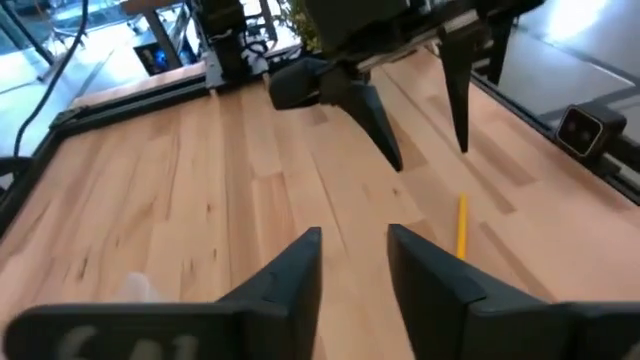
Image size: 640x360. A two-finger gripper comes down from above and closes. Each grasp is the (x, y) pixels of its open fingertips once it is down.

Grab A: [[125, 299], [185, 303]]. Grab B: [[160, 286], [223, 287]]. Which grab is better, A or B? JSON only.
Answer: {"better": "A", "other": "finger_hits_object"}

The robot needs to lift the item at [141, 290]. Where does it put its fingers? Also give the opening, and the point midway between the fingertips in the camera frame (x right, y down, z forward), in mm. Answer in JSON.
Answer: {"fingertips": [[142, 322], [166, 280]], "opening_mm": 40, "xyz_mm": [-153, 107, 294]}

